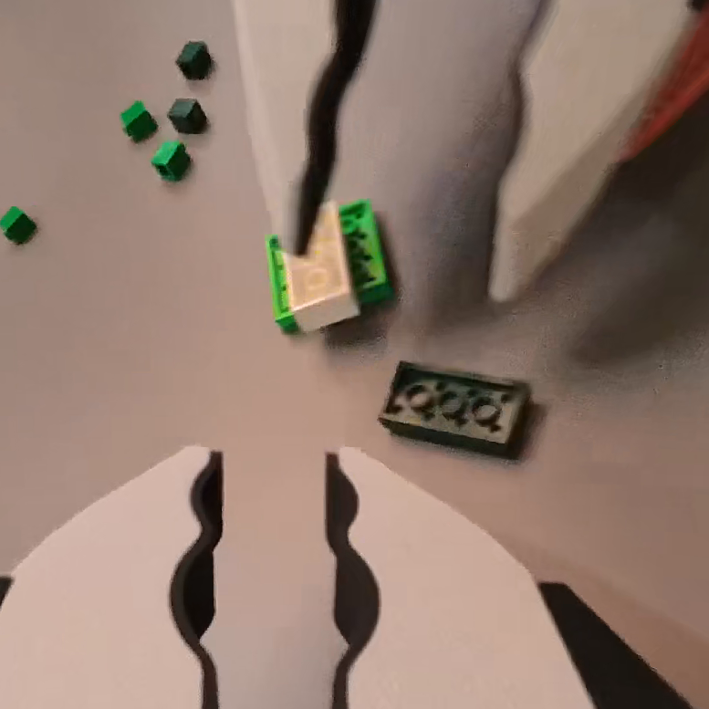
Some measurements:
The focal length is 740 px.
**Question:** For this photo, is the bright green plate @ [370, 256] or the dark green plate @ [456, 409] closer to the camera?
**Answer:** dark green plate

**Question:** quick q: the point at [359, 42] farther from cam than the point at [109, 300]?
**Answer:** no

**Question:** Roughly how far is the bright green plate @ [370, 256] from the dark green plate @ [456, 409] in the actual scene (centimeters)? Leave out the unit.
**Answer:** 5.5

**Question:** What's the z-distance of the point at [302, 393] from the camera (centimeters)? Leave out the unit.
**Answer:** 20.2

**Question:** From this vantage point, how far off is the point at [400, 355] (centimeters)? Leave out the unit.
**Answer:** 19.9

